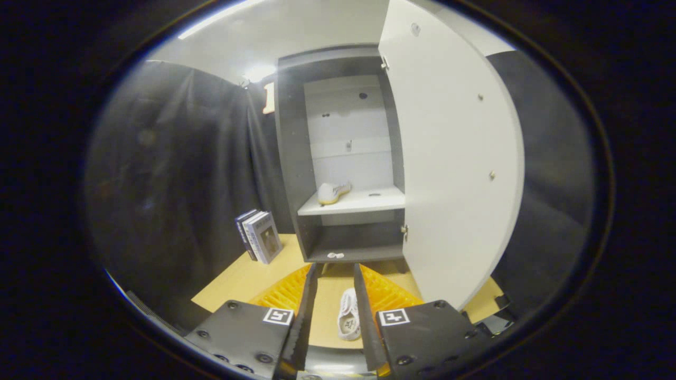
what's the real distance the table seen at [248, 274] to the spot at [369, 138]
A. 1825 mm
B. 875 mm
B
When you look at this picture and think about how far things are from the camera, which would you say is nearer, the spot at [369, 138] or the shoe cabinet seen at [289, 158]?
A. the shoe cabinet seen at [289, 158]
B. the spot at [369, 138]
A
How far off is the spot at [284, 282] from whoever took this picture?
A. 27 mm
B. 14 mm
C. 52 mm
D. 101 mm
D
